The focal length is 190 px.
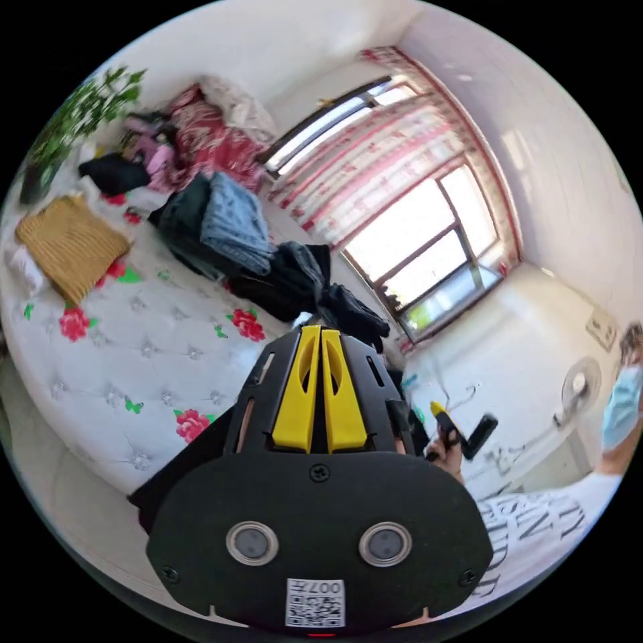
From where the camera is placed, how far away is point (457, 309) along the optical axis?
262.5 centimetres

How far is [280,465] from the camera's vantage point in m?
0.05

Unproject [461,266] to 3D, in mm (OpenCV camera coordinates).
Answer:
(2428, -1057, 2714)

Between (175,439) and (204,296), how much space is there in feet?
1.79

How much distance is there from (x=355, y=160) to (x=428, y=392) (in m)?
3.37

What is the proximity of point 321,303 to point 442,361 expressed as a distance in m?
2.56

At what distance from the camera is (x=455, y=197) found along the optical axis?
2102 mm

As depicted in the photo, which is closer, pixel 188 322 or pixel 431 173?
pixel 188 322

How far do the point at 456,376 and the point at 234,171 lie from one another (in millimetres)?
3589

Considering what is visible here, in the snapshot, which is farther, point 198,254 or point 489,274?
point 489,274

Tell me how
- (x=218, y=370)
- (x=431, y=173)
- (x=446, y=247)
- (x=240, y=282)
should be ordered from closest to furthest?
1. (x=218, y=370)
2. (x=240, y=282)
3. (x=431, y=173)
4. (x=446, y=247)

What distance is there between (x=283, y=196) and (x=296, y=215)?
292 mm

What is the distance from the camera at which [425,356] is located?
2895 millimetres

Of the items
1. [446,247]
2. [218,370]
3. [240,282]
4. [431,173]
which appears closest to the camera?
[218,370]

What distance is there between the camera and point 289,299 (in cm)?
97.1

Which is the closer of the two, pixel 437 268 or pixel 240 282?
pixel 240 282

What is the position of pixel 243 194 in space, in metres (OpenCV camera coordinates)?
(-0.367, -0.593, 0.681)

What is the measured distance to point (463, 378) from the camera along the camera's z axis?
2.17 m

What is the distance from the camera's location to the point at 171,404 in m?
0.34

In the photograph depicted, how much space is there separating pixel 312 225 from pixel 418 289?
2110 millimetres

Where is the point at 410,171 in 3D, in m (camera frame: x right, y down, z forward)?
(1.168, -2.104, 1.876)

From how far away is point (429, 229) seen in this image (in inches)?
97.36

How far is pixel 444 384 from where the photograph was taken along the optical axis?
2.37 meters
